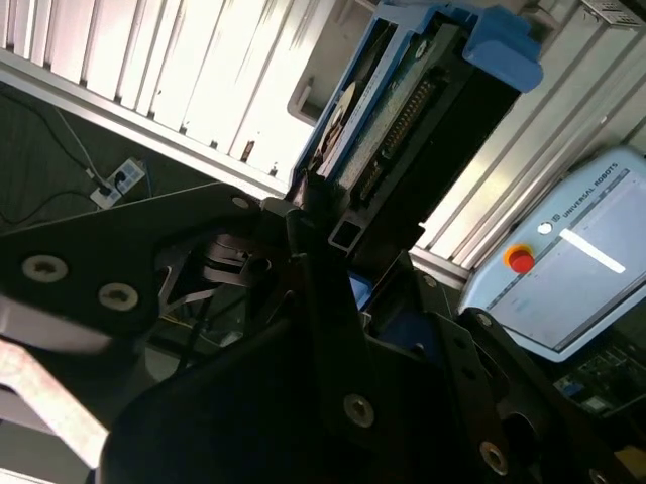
Camera distance of the disk at (405, 110)? 4.3 inches
How far away does point (147, 275) sit from the point where this was shot? 2.9 inches
Has point (303, 293) got more than 2 inches of space between it and the camera? Yes or no? yes
Tell me the distance from the viewpoint to point (18, 223). 60.2 inches
